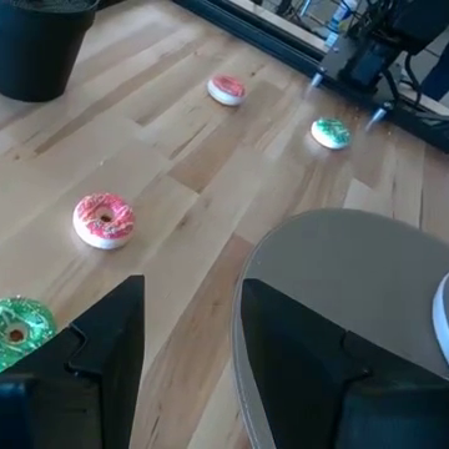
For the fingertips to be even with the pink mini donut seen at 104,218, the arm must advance twenty centimetres.
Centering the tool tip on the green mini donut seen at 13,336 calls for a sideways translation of ten centimetres to the left.
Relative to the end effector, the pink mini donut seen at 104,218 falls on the left.
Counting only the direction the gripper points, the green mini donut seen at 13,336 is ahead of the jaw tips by ten centimetres.
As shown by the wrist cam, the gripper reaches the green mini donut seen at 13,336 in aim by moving down.
